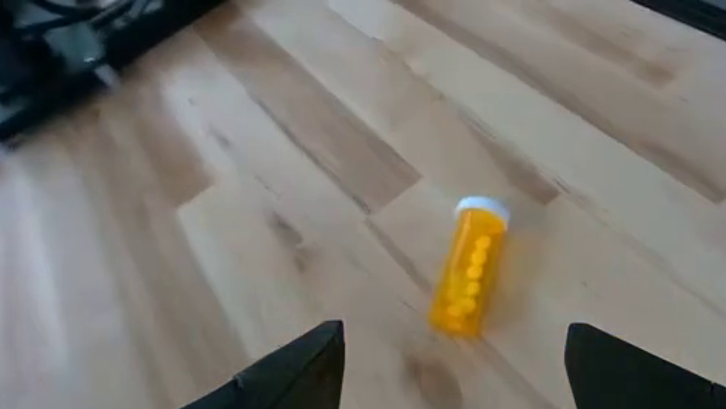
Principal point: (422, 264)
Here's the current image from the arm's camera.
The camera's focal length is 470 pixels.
from the fingertips to the orange medicine bottle, what's the x, y, z offset in centimetres? axes are x right, y down, z forward.
Answer:
(1.1, -1.3, 10.6)
